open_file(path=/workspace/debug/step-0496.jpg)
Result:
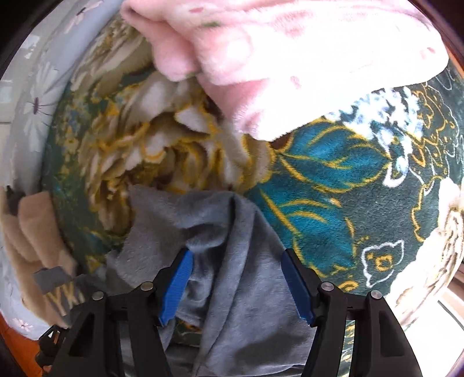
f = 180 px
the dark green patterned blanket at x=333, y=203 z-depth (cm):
13.2
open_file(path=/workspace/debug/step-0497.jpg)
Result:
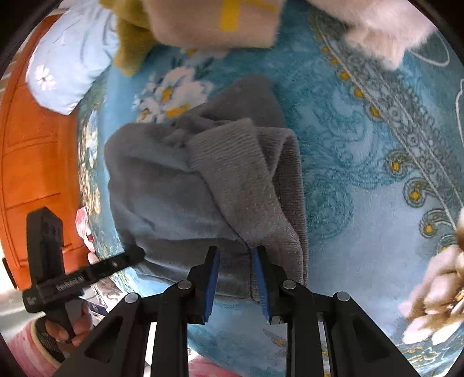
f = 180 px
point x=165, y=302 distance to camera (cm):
6.3
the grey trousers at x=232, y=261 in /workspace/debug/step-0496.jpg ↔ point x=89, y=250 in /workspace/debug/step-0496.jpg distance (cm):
18.5
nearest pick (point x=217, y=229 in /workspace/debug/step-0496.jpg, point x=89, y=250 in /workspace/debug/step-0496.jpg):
point x=217, y=229 in /workspace/debug/step-0496.jpg
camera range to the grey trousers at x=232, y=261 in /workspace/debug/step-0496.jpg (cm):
12.8
